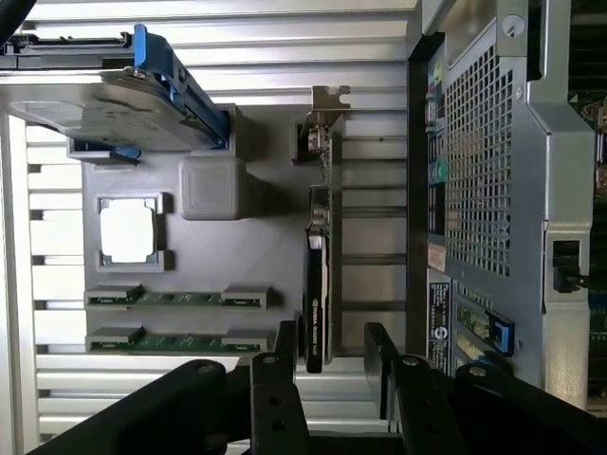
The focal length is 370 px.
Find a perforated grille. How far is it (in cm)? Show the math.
Location: (479, 99)
Endpoints: (479, 59), (479, 267)
Span in pixels = 267 - 59 = 208 px
Physical span ≈ 11.1 cm
Distance from the camera = focal length × physical span / span in pixels = 370 × 11.1 / 208 = 19.7 cm
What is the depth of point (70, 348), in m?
0.33
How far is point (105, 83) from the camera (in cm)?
16.1
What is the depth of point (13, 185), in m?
0.32
